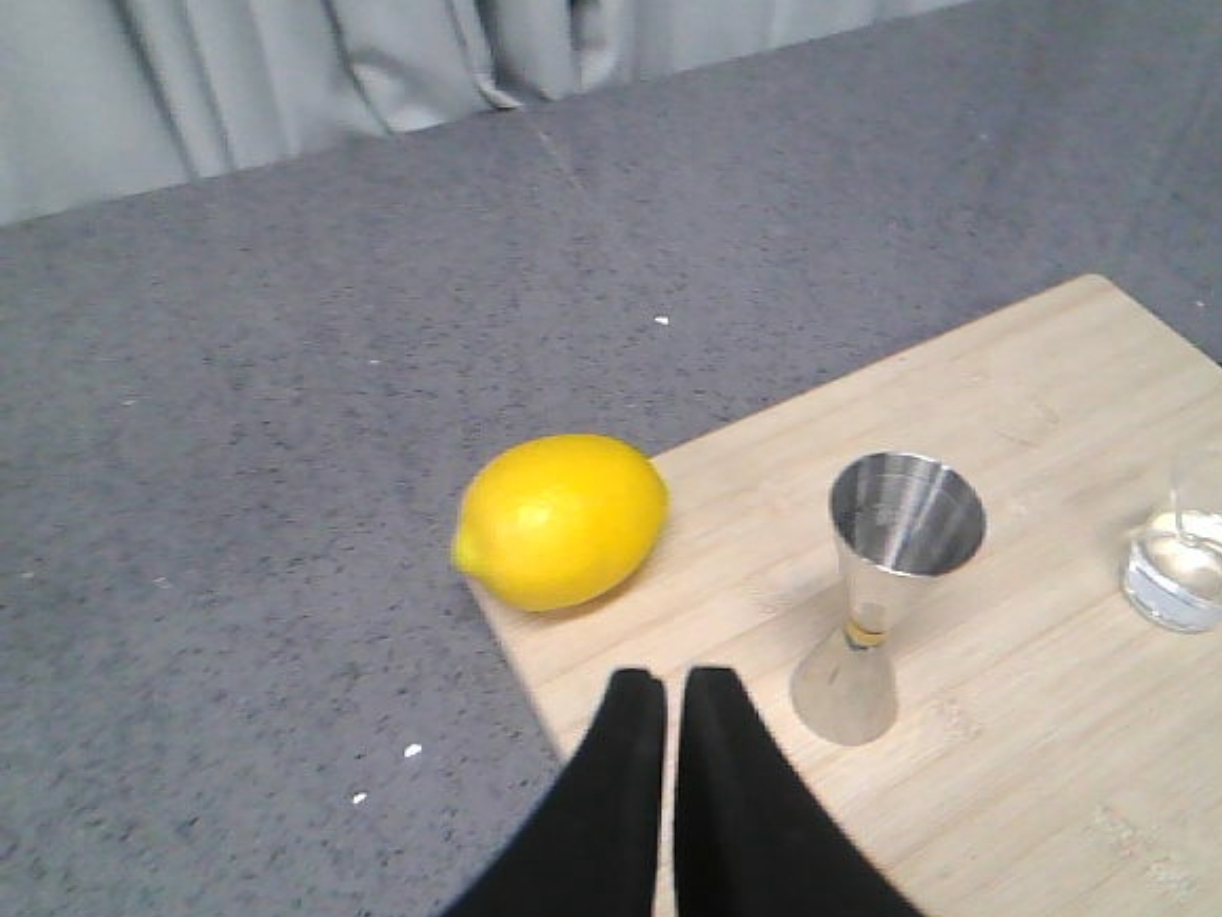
1. What's the distance to the pale wooden board @ <1102, 793> from the camera position?
0.375 metres.
2. How far are the lemon @ <563, 511> and the pale wooden board @ <1102, 793> from each other?
0.218 metres.
3. What gripper opening do I need for the lemon @ <563, 511>?
0.068 metres.
4. How far is the lemon @ <563, 511> from me, looking through this camera?
0.375 metres.
